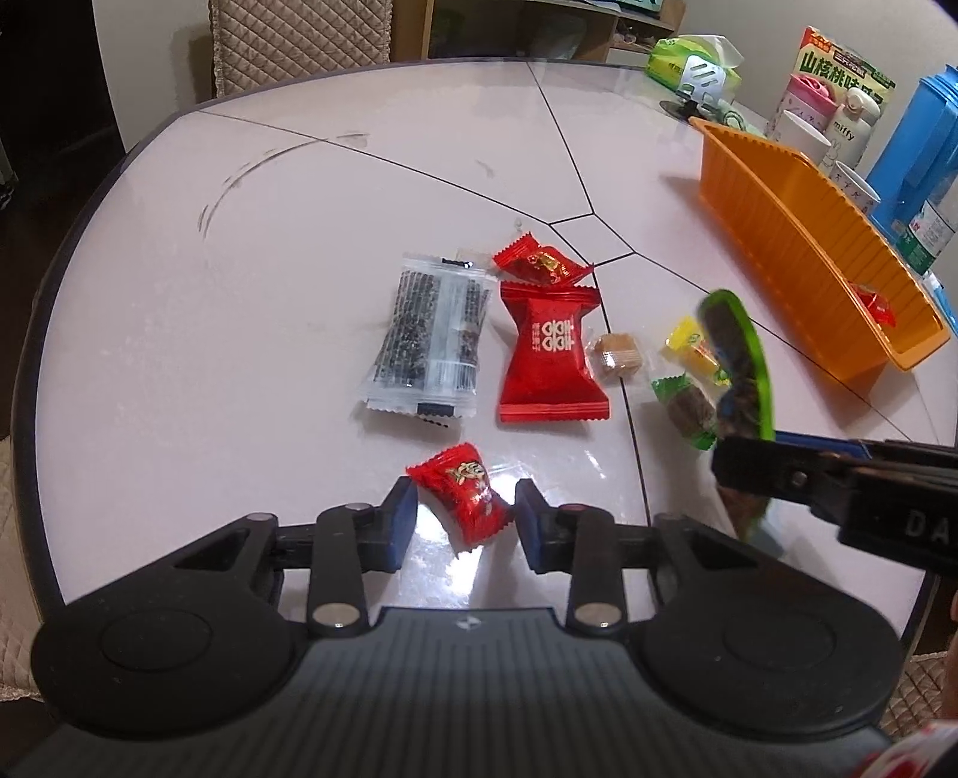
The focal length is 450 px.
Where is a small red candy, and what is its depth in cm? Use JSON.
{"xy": [464, 497], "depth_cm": 15.4}
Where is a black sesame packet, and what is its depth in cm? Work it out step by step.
Location: (429, 341)
Edge pixels: (389, 323), (479, 342)
Apparent size = sqrt((479 - 389)^2 + (342 - 323)^2) = 92 px
Real size: about 4.1 cm
Distance = focal length * real size / apparent size = 450 * 4.1 / 92 = 20.1 cm
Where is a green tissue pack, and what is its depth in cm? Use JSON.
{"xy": [697, 48], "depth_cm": 51.3}
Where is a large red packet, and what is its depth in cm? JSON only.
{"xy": [551, 353], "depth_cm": 19.2}
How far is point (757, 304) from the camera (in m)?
0.28
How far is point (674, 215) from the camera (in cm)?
32.6
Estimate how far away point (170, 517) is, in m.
0.15
